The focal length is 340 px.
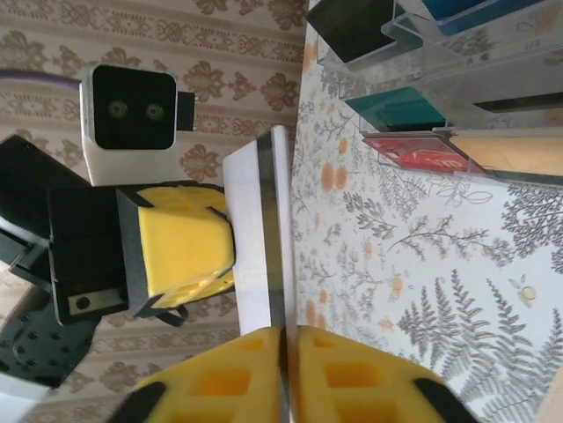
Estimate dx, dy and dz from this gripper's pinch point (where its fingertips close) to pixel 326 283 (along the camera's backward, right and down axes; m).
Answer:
(-0.368, 0.056, 0.061)

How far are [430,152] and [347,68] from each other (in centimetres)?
9.3

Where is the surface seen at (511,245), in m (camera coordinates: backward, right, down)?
(-0.211, 0.141, 0.021)

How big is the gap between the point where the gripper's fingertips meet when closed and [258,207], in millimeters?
38

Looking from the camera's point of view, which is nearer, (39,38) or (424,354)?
(424,354)

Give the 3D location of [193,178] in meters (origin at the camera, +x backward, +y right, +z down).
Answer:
(-0.620, -0.164, -0.059)

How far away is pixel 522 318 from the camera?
204 mm

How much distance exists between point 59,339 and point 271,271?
234mm

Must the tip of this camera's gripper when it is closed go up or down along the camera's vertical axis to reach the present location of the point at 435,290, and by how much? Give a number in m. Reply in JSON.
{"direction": "down", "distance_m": 0.027}

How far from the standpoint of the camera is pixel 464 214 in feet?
0.807

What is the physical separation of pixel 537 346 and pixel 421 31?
0.620ft

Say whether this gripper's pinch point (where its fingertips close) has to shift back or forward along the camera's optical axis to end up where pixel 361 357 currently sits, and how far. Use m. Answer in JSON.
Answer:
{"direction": "back", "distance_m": 0.022}

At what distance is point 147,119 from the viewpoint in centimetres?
18.2

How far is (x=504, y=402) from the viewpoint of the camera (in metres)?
0.213

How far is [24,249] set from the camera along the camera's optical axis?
0.759 feet

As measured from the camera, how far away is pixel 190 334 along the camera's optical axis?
0.679 m

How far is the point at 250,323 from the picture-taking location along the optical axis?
119 mm

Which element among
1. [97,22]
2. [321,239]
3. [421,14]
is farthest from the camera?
[97,22]

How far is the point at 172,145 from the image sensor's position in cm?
19.4

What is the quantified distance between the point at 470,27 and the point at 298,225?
425 mm

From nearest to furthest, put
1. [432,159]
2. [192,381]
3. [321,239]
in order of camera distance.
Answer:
[192,381]
[432,159]
[321,239]

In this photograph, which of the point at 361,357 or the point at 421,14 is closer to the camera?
the point at 361,357

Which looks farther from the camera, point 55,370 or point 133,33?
point 133,33

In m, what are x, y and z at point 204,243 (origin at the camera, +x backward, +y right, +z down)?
(-0.125, -0.029, 0.012)

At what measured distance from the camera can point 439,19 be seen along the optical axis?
0.556 ft

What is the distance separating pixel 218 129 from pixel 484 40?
51.2 cm

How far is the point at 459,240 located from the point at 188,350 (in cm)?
59.8
